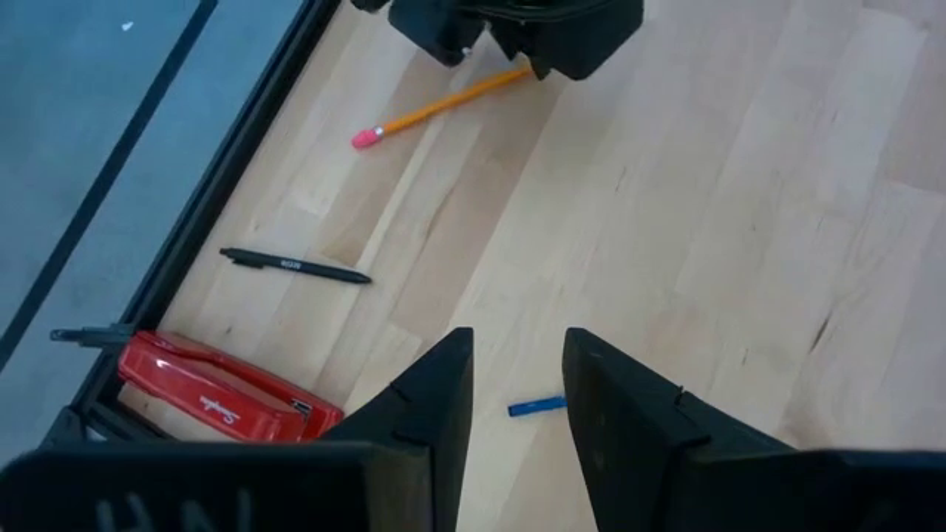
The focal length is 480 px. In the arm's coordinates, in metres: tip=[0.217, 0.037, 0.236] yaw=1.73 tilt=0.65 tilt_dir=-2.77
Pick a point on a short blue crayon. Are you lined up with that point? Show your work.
Short blue crayon: at (535, 405)
Going straight down, the gripper lands at: (548, 392)
Offset right in the image: about -0.009 m
Offset up in the image: about -0.010 m
Image right, in the arm's axes = (cos(yaw), sin(yaw)) = (cos(1.73), sin(1.73)) = (-0.159, 0.987)
Image up, in the arm's axes = (-sin(yaw), cos(yaw)) = (-0.987, -0.159)
Move = offset right * image right + offset up * image up = -0.009 * (-0.159, 0.987) + (-0.010) * (-0.987, -0.159) = (0.011, -0.007) m
Target = tip + move = (0.217, 0.037) + (0.011, -0.007) = (0.228, 0.030) m
Distance to move = sqrt(0.011^2 + (-0.007)^2) = 0.013 m
Lined up (within 0.02 m)? 0.013 < 0.02, so yes
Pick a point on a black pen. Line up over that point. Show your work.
Black pen: at (296, 266)
Going straight down, the gripper lands at: (548, 392)
Offset right in the image: about -0.207 m
Offset up in the image: about 0.104 m
Image right, in the arm's axes = (cos(yaw), sin(yaw)) = (cos(1.73), sin(1.73)) = (-0.159, 0.987)
Image up, in the arm's axes = (-sin(yaw), cos(yaw)) = (-0.987, -0.159)
Move = offset right * image right + offset up * image up = -0.207 * (-0.159, 0.987) + 0.104 * (-0.987, -0.159) = (-0.070, -0.221) m
Target = tip + move = (0.217, 0.037) + (-0.070, -0.221) = (0.147, -0.184) m
Distance to move = sqrt((-0.070)^2 + (-0.221)^2) = 0.232 m
Lined up to begin with (within 0.02 m)? 0.232 >= 0.02, so no
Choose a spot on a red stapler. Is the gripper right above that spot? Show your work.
Red stapler: at (215, 398)
Going straight down, the gripper lands at: (548, 392)
Offset right in the image: about -0.230 m
Offset up in the image: about -0.006 m
Image right, in the arm's axes = (cos(yaw), sin(yaw)) = (cos(1.73), sin(1.73)) = (-0.159, 0.987)
Image up, in the arm's axes = (-sin(yaw), cos(yaw)) = (-0.987, -0.159)
Move = offset right * image right + offset up * image up = -0.230 * (-0.159, 0.987) + (-0.006) * (-0.987, -0.159) = (0.042, -0.226) m
Target = tip + move = (0.217, 0.037) + (0.042, -0.226) = (0.259, -0.189) m
Distance to move = sqrt(0.042^2 + (-0.226)^2) = 0.230 m
Lined up (within 0.02 m)? 0.230 >= 0.02, so no
